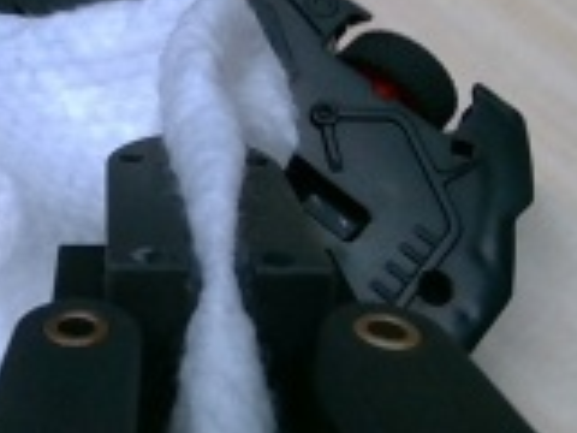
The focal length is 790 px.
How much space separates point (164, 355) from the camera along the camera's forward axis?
0.08 meters

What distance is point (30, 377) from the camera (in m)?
0.06

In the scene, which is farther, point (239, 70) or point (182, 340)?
point (239, 70)

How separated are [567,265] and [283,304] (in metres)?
0.09

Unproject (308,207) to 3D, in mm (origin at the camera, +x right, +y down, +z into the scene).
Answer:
(2, -1, 114)

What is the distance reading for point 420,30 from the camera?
172mm

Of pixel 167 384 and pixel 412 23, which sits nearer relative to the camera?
pixel 167 384

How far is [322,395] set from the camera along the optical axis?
66 millimetres

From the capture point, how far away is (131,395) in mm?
61

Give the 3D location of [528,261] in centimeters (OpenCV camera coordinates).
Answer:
(4.0, 0.7, 14.9)

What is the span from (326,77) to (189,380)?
60 millimetres

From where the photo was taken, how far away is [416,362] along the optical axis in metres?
0.07

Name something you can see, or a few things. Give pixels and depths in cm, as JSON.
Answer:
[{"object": "white wipe", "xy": [102, 120], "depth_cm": 10.3}]

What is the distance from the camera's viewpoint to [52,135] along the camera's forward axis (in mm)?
103

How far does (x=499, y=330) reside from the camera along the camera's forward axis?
143mm

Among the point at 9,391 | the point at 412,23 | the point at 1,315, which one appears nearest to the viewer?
the point at 9,391

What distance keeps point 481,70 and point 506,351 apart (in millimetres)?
58

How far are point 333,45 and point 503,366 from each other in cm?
5.9
